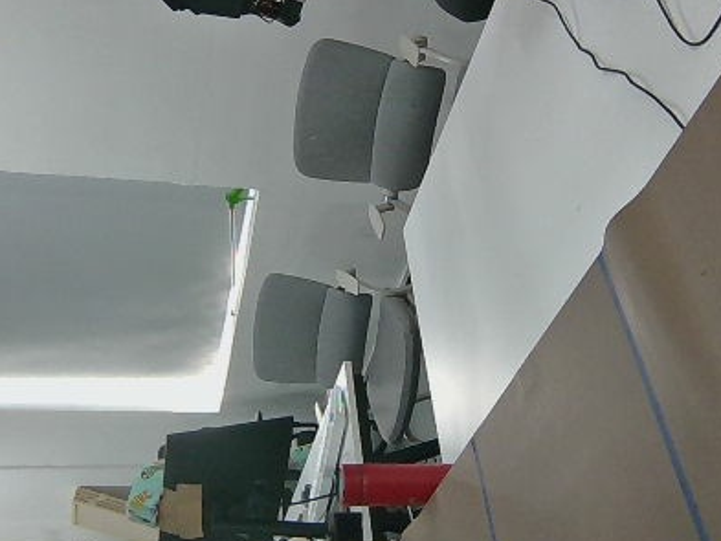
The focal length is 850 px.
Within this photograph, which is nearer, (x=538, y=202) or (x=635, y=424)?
(x=635, y=424)

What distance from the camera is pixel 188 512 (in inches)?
86.55

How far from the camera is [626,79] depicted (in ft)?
3.266

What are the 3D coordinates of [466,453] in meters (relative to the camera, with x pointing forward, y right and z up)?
(1.167, 0.145, -0.248)

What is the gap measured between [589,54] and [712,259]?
1.618ft

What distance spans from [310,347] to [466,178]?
182.2 centimetres

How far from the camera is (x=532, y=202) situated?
1232 millimetres

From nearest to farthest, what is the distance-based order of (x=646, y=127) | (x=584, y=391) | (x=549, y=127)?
(x=584, y=391) → (x=646, y=127) → (x=549, y=127)

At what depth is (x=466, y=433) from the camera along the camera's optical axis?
1440mm

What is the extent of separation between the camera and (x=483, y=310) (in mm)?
1402

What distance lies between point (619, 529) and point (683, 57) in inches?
19.14

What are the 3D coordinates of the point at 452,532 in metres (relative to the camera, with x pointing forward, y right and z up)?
(1.206, 0.128, -0.364)

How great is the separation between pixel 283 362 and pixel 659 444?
8.422 ft

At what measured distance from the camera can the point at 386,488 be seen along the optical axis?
134.5cm

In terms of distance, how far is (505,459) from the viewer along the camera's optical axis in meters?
1.045

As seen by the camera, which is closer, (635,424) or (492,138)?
(635,424)

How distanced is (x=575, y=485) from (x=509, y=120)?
640 mm

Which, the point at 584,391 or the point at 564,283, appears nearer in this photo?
the point at 584,391

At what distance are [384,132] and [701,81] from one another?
5.628 ft

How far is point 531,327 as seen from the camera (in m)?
1.223

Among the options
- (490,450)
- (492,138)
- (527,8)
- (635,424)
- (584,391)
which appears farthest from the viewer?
(492,138)

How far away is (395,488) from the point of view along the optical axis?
4.419ft

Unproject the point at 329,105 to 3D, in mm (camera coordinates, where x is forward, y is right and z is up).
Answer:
(2514, -93, 494)
